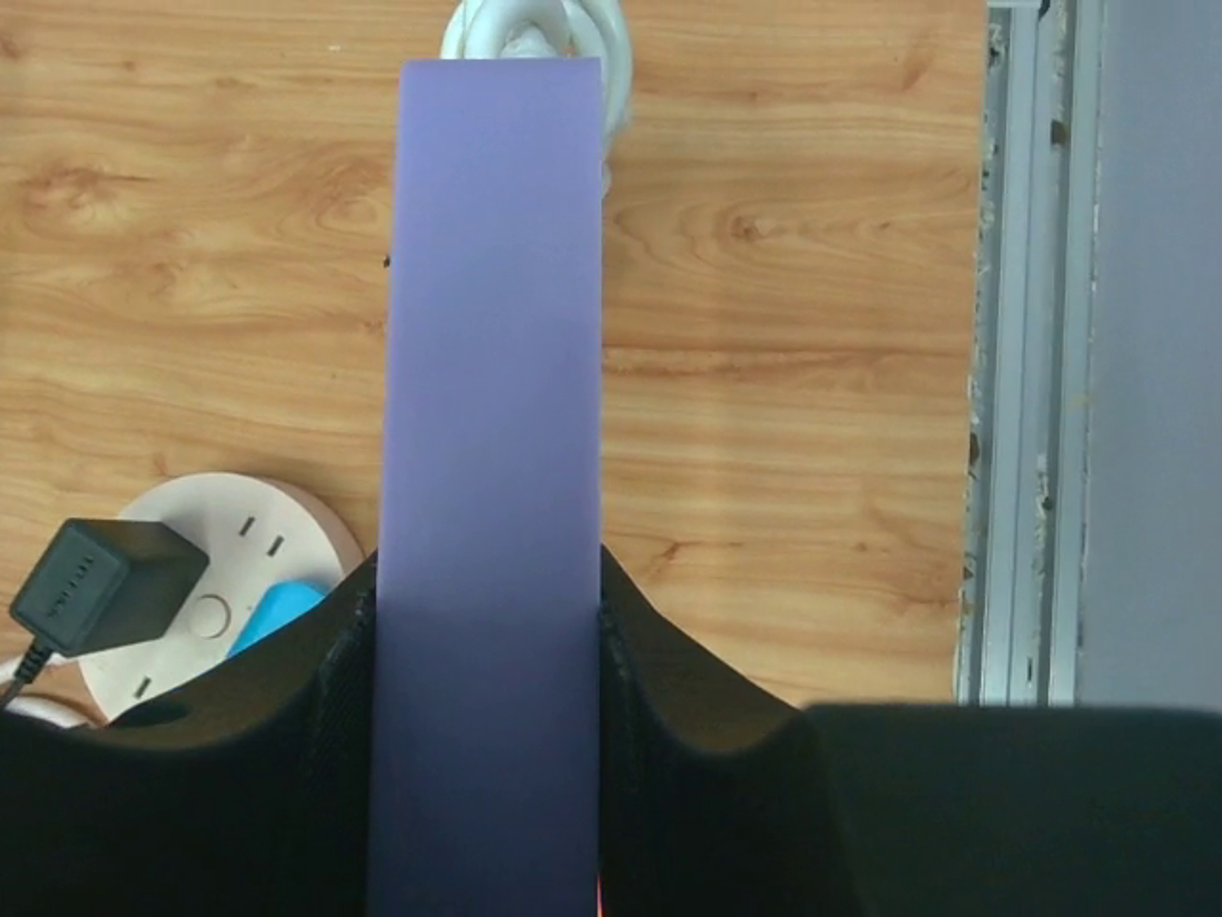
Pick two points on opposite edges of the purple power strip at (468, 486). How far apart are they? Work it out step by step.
Physical size ≈ 2.9 cm
Edge pixels: (383, 484), (598, 490)
Size in the image = √((598 − 383)² + (490 − 484)²) = 215 px
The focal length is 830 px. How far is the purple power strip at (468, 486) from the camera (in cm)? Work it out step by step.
Distance = focal length × physical size ÷ size in the image = 830 × 2.9 ÷ 215 = 11.2 cm
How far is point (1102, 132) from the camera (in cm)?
32.1
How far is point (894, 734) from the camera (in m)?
0.033
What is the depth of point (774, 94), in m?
0.313
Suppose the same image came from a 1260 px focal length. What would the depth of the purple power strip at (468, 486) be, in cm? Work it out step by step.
Distance = focal length × physical size ÷ size in the image = 1260 × 2.9 ÷ 215 = 17.0 cm
